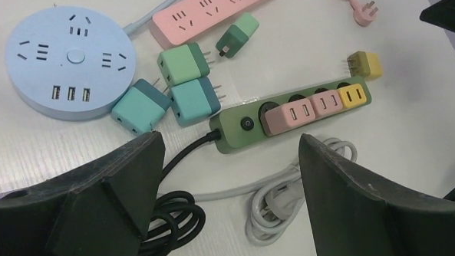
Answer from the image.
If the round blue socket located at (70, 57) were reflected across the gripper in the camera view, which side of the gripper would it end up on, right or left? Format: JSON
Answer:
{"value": "right"}
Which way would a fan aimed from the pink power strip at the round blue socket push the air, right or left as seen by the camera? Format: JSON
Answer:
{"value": "left"}
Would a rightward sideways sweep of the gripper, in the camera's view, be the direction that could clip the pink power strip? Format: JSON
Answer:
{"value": "no"}
